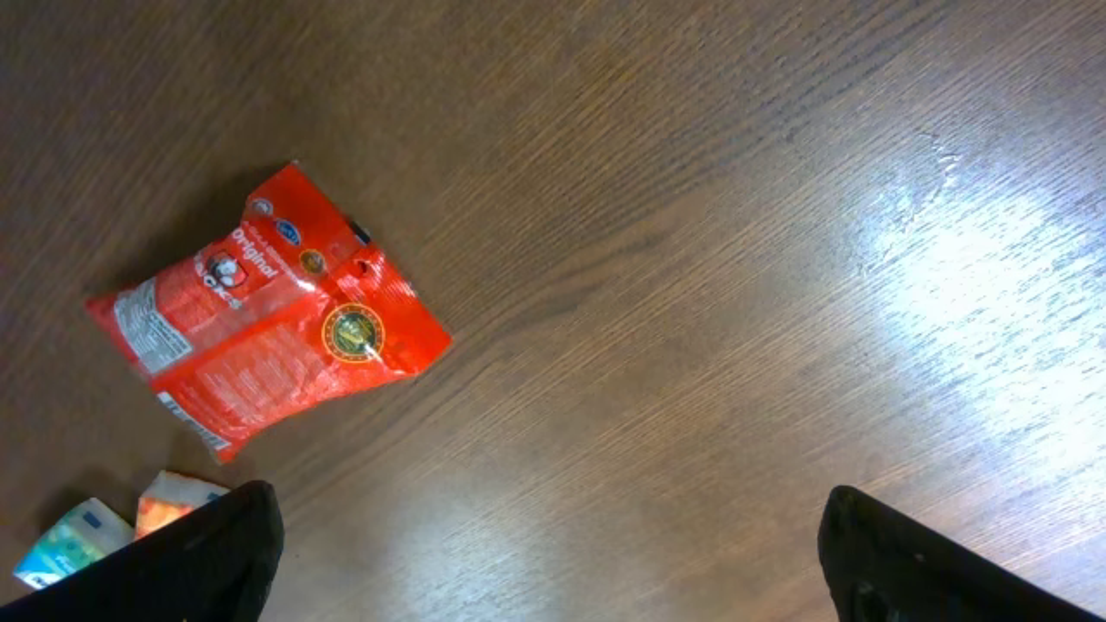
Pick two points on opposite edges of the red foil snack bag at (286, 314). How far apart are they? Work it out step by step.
Actual span: about 13.8 cm
Endpoints: (160, 402), (379, 251)
Span in pixels = sqrt((379 - 160)^2 + (402 - 251)^2) = 266 px
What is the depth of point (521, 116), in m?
0.245
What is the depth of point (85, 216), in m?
0.284
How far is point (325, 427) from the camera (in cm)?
32.2
